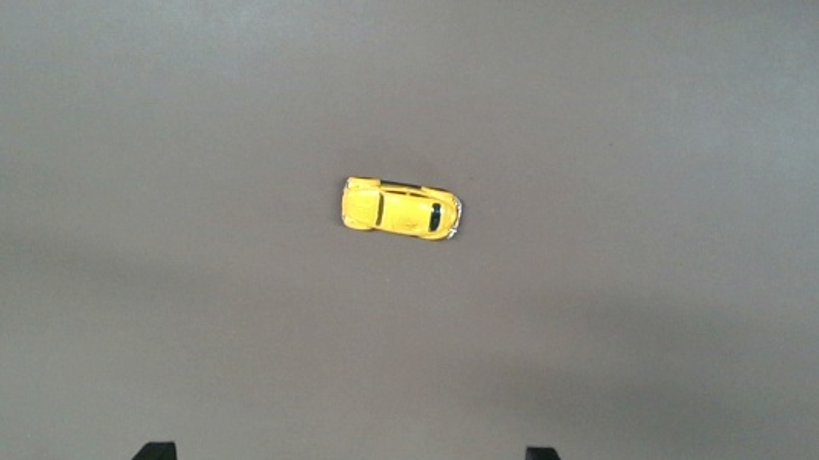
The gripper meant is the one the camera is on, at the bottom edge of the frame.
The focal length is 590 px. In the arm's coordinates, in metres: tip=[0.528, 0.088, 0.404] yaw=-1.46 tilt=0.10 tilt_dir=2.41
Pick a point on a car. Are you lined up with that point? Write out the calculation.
Car: at (402, 208)
Where the gripper would land: (411, 233)
Offset right in the picture ≈ -0.008 m
Offset up in the picture ≈ 0.023 m
Picture right, in the arm's axes = (cos(yaw), sin(yaw)) = (cos(-1.46), sin(-1.46)) = (0.111, -0.994)
Picture up, in the arm's axes = (-sin(yaw), cos(yaw)) = (0.994, 0.111)
Move = offset right × picture right + offset up × picture up = -0.008 × (0.111, -0.994) + 0.023 × (0.994, 0.111) = (0.022, 0.011) m
Target = tip + move = (0.528, 0.088) + (0.022, 0.011) = (0.550, 0.099) m
Length of the move = √(0.022² + 0.011²) = 0.025 m
Lined up (within 0.02 m)? 0.025 ≥ 0.02, so no
